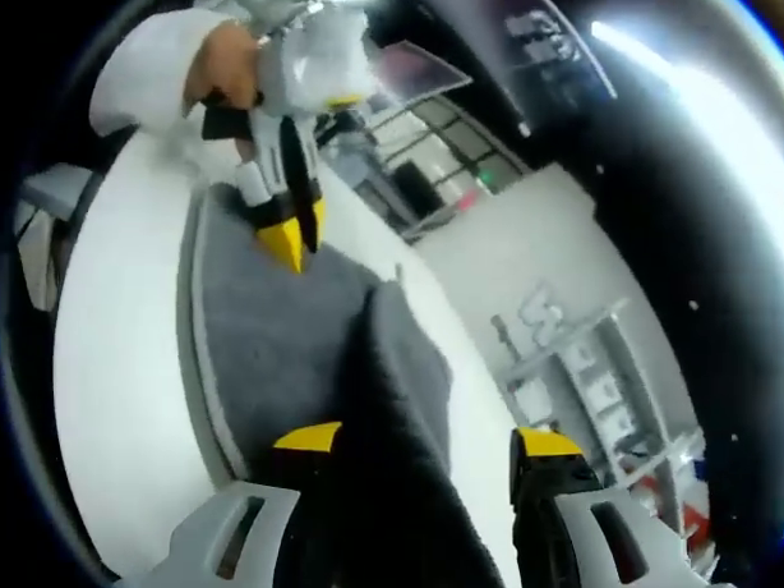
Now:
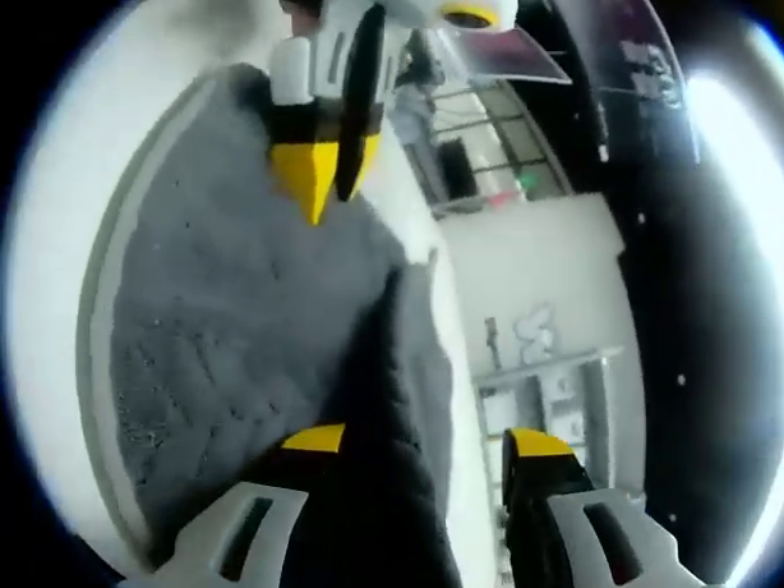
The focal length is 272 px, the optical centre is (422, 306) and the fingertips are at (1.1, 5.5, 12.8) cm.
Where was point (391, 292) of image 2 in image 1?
[369, 304]
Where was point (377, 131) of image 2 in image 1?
[319, 197]
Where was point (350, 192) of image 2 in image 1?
[316, 245]
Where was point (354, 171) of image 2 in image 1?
[314, 231]
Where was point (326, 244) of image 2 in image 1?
[312, 283]
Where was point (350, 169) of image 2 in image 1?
[310, 230]
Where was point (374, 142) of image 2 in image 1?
[321, 205]
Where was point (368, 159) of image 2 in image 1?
[320, 218]
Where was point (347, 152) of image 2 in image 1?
[305, 220]
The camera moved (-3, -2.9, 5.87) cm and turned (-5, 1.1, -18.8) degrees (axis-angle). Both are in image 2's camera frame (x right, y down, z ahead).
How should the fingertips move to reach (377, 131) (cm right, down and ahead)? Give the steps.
Same point in image 1: (319, 197)
Lens distortion: too large to triangulate
Depth ≈ 13.7 cm
Right of the camera ≈ -2.7 cm
Down from the camera ≈ -10.5 cm
Offset = (right, down, depth) - fingertips = (-2.7, -10.5, 13.7) - (1.1, 5.5, 12.8) = (-3.8, -16.0, 0.9) cm
Between the fingers? no
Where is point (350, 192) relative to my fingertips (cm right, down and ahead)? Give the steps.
Same point in image 1: (316, 245)
Lens distortion: too large to triangulate
Depth ≈ 15.5 cm
Right of the camera ≈ -4.5 cm
Down from the camera ≈ -7.1 cm
Offset = (right, down, depth) - fingertips = (-4.5, -7.1, 15.5) - (1.1, 5.5, 12.8) = (-5.6, -12.6, 2.7) cm
Between the fingers? no
